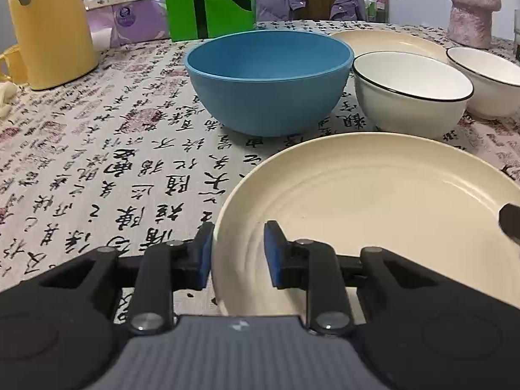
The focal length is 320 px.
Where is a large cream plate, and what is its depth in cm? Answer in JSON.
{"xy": [425, 200], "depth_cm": 18.1}
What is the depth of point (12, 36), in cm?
264.1
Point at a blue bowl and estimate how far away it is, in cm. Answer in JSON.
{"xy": [265, 83], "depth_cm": 20.8}
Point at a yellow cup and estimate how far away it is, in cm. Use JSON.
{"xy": [17, 74], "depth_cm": 52.1}
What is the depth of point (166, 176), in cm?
24.6
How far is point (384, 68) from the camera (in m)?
0.285
